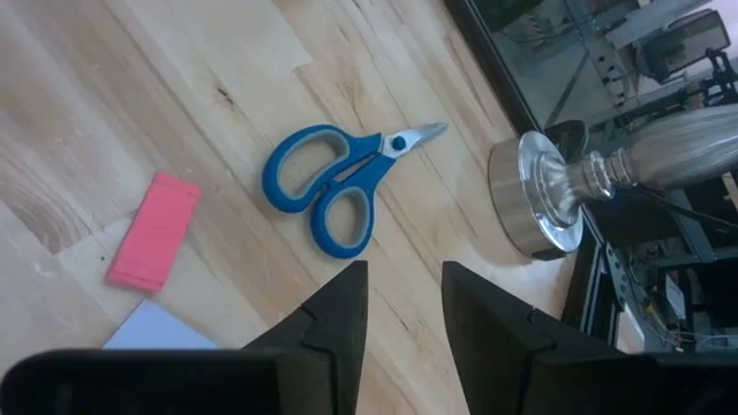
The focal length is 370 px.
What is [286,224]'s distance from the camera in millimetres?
199

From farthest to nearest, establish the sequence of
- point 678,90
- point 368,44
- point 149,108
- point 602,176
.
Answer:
1. point 678,90
2. point 602,176
3. point 368,44
4. point 149,108

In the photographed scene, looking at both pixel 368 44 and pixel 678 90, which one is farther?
pixel 678 90

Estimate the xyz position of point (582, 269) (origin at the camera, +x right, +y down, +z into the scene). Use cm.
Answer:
(23.9, 6.7, 41.7)

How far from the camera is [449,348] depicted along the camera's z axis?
25.5cm

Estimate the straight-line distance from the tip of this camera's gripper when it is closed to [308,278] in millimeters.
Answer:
100

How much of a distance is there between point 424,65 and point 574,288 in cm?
28.4

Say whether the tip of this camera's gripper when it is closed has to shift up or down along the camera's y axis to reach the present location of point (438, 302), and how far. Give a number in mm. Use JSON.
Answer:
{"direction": "down", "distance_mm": 46}

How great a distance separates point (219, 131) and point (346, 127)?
87mm

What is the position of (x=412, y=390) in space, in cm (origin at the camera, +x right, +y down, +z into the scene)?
(2.5, 10.8, 22.3)

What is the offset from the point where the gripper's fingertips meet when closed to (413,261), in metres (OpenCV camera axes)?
(0.019, 0.016, 0.147)

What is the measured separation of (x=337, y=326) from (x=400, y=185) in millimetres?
208

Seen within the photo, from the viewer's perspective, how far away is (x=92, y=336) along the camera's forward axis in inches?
5.25

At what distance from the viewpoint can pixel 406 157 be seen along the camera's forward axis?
282mm

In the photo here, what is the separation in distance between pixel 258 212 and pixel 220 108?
5.7cm

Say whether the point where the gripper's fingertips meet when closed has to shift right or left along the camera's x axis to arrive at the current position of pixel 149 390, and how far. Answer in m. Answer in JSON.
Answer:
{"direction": "left", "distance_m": 0.032}

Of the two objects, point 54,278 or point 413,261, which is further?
point 413,261

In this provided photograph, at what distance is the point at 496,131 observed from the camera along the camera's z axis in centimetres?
39.5

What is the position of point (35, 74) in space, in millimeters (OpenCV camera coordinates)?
(-130, -53, 143)

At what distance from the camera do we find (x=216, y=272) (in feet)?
0.551

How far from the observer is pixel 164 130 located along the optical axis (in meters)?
0.170

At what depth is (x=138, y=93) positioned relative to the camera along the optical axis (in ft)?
0.547

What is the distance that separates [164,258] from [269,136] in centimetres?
8.7

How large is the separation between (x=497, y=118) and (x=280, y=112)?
0.893 feet

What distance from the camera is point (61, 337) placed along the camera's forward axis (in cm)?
12.8

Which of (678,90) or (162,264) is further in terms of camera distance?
(678,90)

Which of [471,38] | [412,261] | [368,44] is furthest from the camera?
[471,38]
